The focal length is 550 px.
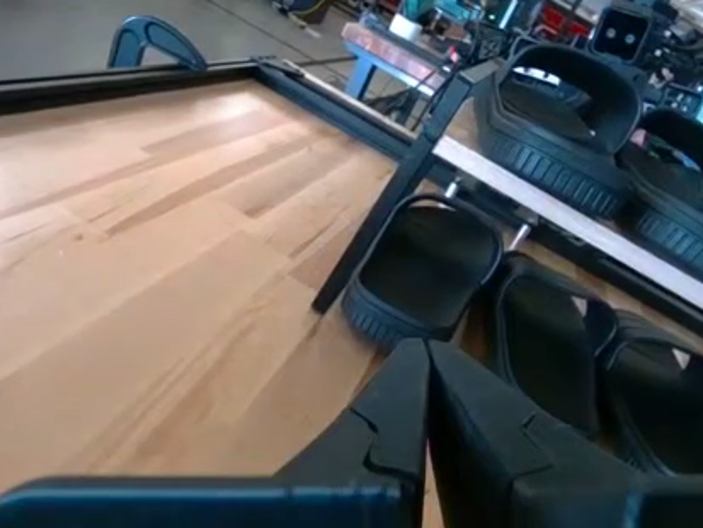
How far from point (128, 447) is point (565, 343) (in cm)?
34.0

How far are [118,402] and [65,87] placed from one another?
0.323 m

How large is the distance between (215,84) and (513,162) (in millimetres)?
448

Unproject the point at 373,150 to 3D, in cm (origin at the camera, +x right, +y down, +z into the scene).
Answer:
(3.0, -14.9, 73.0)

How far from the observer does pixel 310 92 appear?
76.3cm

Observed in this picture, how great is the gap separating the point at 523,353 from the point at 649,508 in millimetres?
384

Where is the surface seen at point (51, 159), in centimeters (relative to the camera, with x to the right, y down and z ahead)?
(-20.9, -7.3, 39.8)

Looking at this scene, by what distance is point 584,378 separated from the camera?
411 mm

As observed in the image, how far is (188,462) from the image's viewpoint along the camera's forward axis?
252 mm

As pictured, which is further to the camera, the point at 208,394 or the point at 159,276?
the point at 159,276

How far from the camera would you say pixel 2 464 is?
0.723 feet

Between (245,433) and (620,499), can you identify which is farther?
(245,433)

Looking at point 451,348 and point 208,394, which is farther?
point 208,394

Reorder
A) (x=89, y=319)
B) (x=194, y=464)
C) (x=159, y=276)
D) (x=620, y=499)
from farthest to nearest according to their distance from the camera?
(x=159, y=276) → (x=89, y=319) → (x=194, y=464) → (x=620, y=499)

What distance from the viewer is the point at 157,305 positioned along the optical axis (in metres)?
0.326

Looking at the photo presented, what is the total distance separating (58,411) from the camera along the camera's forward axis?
0.247 meters

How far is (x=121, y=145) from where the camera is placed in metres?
0.455

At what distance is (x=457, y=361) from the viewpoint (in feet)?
0.301

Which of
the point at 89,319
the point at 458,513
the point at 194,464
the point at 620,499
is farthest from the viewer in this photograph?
the point at 89,319

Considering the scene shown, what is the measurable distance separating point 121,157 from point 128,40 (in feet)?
0.803

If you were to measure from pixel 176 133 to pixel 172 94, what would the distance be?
10.0 cm

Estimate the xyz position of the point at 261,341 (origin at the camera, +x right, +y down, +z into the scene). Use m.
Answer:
(-0.054, 0.047, 0.337)

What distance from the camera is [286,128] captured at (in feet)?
2.152
